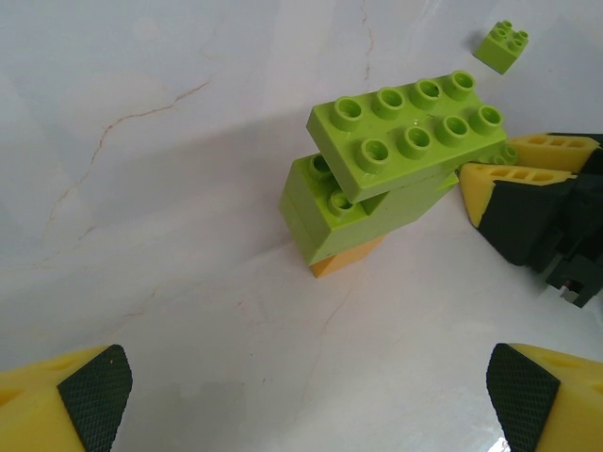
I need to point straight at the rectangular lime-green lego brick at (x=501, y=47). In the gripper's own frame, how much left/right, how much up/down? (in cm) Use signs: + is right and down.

16.1, -7.3

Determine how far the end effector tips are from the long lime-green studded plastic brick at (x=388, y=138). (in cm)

7.0

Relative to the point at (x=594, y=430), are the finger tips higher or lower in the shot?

higher

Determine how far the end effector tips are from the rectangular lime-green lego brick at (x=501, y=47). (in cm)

32.0

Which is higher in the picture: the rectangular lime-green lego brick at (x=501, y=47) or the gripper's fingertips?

the rectangular lime-green lego brick at (x=501, y=47)

